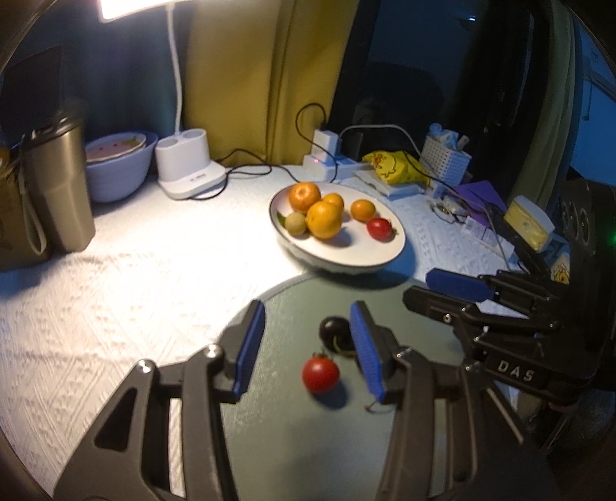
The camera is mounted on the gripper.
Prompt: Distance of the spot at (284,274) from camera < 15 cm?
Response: no

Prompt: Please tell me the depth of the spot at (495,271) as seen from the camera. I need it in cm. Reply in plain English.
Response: Somewhere near 31.3 cm.

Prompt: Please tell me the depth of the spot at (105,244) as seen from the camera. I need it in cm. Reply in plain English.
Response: About 21.1 cm.

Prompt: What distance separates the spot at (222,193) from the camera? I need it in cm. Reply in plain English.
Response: It's 33.9 cm away.

